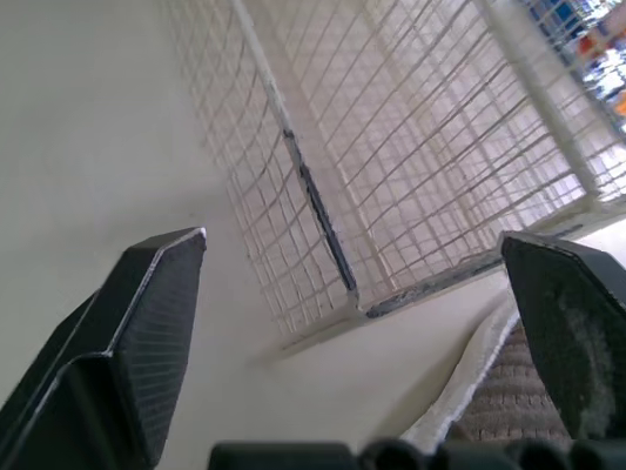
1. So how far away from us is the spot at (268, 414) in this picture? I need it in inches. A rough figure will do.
8 in
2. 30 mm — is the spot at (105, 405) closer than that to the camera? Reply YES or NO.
NO
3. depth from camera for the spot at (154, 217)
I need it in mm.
218 mm
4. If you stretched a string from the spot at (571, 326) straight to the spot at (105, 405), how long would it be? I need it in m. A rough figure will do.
0.07 m
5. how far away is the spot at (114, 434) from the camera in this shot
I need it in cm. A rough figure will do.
7 cm
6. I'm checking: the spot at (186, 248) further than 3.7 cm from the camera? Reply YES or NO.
YES
